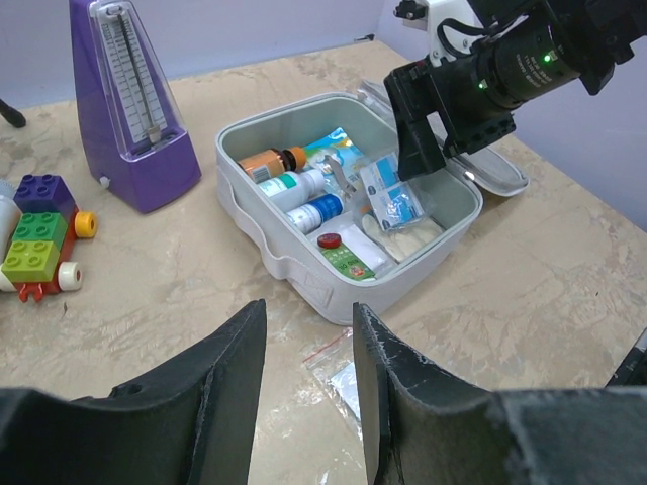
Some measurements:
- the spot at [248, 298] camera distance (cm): 41
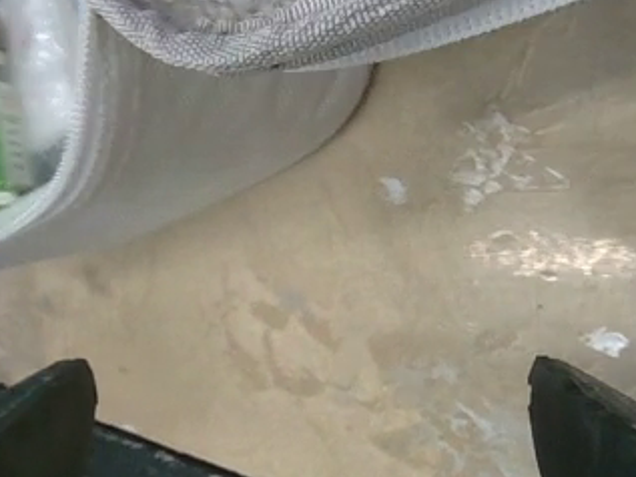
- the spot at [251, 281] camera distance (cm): 27
